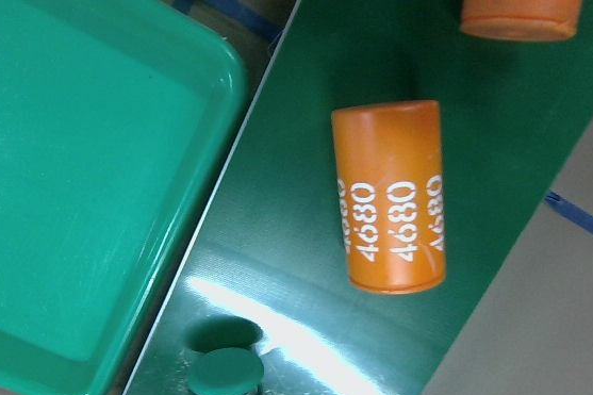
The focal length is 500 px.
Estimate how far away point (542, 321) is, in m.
0.350
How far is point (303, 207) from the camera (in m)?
0.246
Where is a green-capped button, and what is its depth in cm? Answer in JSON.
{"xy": [227, 373], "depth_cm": 25.0}
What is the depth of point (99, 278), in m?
0.319
